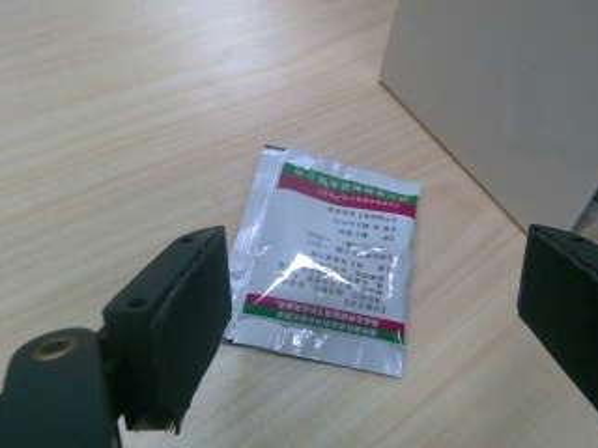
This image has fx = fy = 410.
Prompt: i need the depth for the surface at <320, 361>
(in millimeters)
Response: 141

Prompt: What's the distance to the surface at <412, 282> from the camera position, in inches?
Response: 6.2

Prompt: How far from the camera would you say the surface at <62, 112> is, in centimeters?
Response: 18.9

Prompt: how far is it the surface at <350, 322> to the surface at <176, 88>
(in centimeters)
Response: 13.9

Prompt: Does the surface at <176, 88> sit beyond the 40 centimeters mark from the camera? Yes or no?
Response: No

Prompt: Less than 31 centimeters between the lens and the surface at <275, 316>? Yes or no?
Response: Yes

